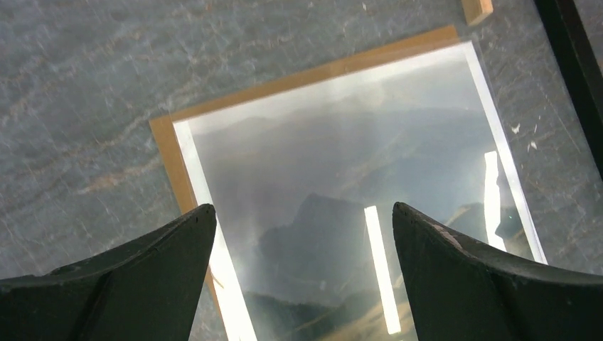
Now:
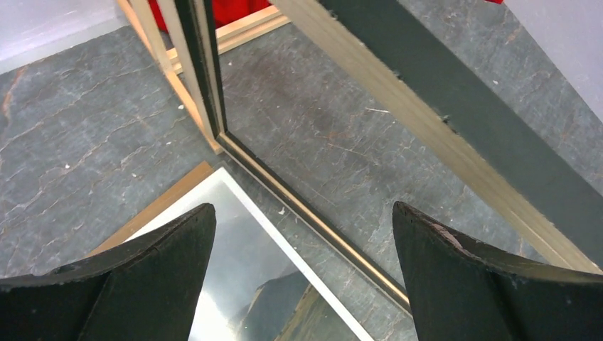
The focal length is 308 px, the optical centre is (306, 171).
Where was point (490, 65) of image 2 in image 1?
out of view
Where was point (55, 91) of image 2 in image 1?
out of view
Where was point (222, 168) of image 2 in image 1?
[469, 43]
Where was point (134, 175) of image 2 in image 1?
[364, 7]
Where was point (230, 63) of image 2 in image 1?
out of view
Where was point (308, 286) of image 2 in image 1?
[517, 232]
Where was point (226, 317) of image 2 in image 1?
hidden
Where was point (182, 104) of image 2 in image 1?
out of view
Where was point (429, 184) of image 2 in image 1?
out of view
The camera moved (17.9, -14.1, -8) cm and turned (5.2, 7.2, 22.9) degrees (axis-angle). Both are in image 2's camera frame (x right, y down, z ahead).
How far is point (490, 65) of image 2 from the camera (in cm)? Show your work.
Same point in image 1: out of view, so can't triangulate
Depth ~ 55.7 cm
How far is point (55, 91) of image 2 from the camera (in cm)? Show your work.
Same point in image 1: out of view, so can't triangulate
Depth ~ 39.9 cm
